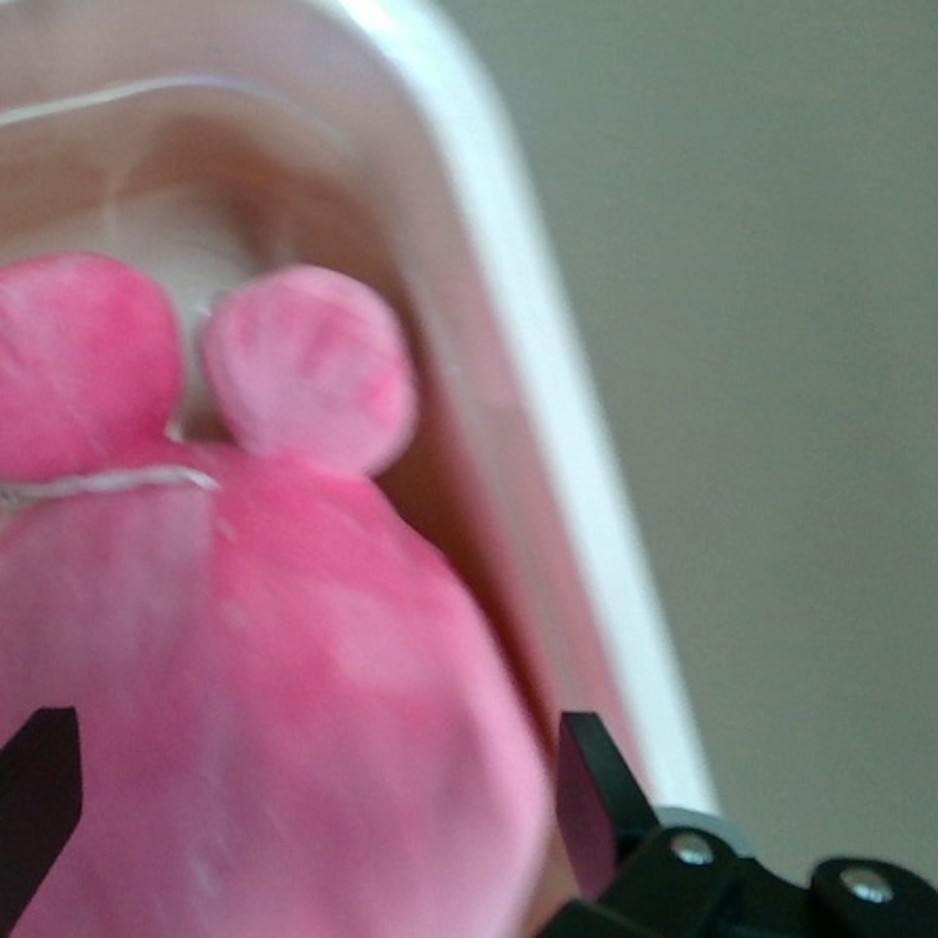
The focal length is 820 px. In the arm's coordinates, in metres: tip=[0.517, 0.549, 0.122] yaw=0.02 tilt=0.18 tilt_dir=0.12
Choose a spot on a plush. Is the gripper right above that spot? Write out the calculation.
Plush: pixel (314, 764)
Where the gripper would land: (318, 696)
Gap right in the image ~ -0.002 m
Gap up in the image ~ -0.014 m
Image right, in the arm's axes = (cos(yaw), sin(yaw)) = (cos(0.02), sin(0.02)) = (1.000, 0.020)
Image up, in the arm's axes = (-sin(yaw), cos(yaw)) = (-0.020, 1.000)
Move = gap right * image right + gap up * image up = -0.002 * (1.000, 0.020) + (-0.014) * (-0.020, 1.000) = (-0.002, -0.014) m
Target = tip + move = (0.517, 0.549) + (-0.002, -0.014) = (0.515, 0.535) m
Length of the move = sqrt((-0.002)**2 + (-0.014)**2) = 0.014 m
Lined up (within 0.02 m)? 0.014 < 0.02, so yes
